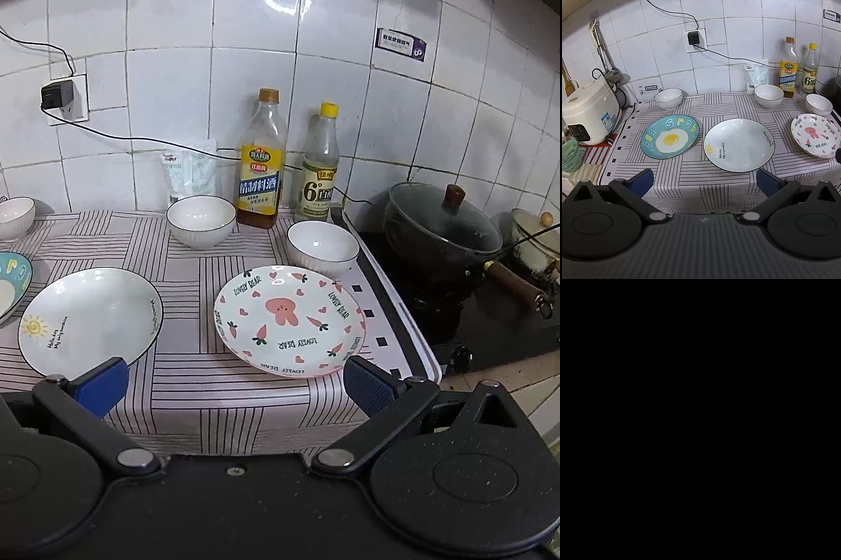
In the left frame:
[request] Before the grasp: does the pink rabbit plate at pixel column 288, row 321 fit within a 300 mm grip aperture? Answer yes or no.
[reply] Yes.
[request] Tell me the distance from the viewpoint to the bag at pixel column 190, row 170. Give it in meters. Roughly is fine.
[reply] 0.60 m.
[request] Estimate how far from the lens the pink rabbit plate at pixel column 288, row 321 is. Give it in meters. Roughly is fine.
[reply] 0.46 m.
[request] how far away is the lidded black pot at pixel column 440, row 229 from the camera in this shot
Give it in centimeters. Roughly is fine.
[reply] 51 cm.
